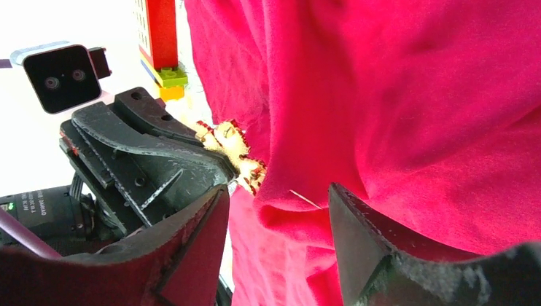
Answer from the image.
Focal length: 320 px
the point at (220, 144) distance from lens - 16.4 cm
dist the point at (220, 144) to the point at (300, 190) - 4.8 cm
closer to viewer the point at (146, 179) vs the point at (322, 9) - the point at (322, 9)
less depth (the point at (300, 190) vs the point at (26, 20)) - the point at (300, 190)
